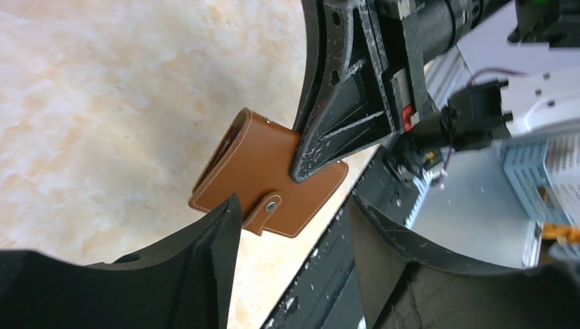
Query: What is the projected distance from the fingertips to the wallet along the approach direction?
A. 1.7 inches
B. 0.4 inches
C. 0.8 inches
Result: A
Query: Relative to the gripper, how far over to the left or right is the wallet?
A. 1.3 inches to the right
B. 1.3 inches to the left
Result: B
